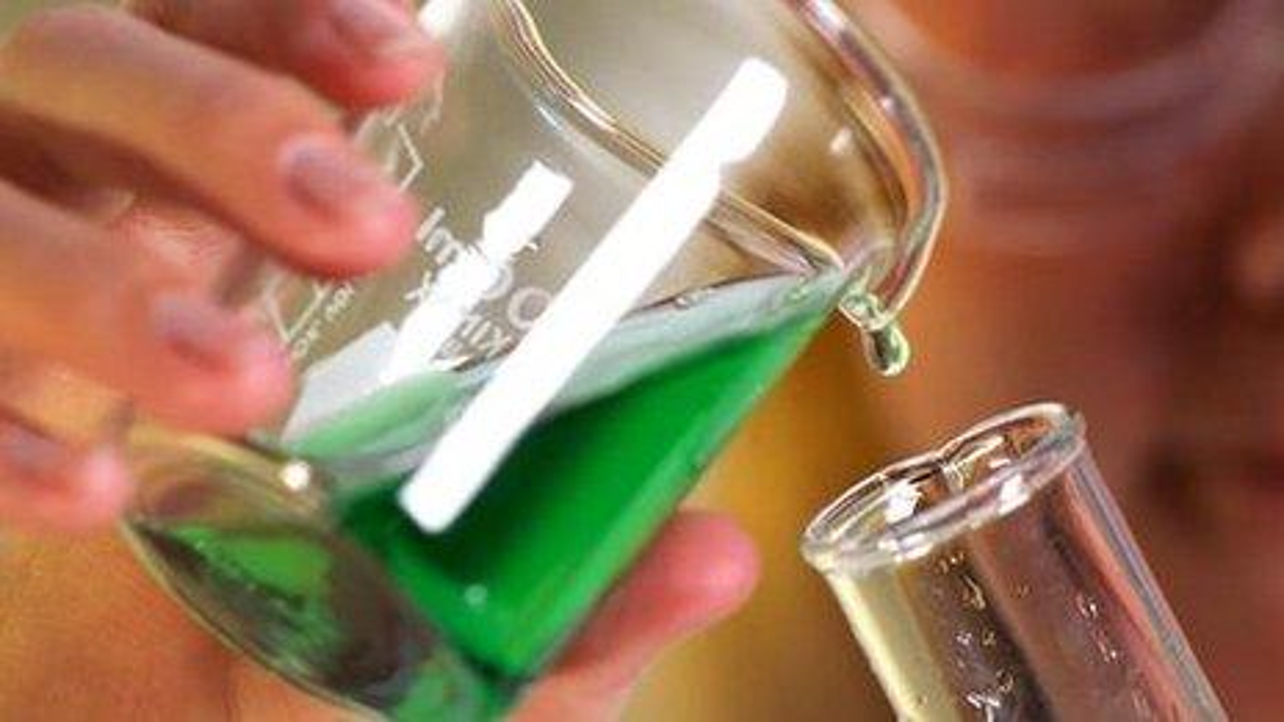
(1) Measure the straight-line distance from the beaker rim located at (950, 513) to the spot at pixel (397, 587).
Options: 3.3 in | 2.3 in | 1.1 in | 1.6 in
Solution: 2.3 in
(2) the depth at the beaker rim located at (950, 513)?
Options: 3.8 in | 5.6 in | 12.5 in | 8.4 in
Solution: 12.5 in
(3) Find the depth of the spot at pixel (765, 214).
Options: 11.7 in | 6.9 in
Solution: 11.7 in
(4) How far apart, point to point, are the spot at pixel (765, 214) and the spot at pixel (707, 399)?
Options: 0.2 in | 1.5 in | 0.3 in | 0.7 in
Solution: 0.7 in
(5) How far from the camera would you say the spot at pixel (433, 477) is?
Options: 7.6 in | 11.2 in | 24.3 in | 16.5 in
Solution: 11.2 in
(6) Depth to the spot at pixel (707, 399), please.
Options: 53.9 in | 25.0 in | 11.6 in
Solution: 11.6 in
